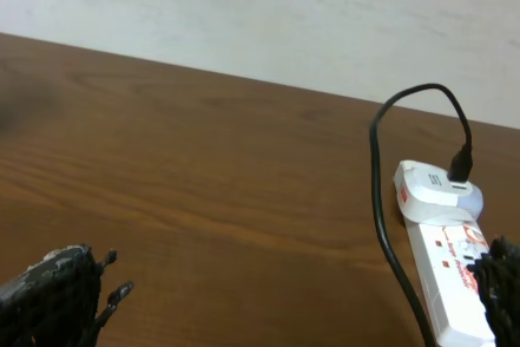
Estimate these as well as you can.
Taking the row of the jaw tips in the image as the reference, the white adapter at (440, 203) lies above it.
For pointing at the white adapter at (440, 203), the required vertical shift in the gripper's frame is down.
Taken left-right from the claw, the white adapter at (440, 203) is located 14 cm to the right.
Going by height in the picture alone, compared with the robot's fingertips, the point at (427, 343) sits lower.
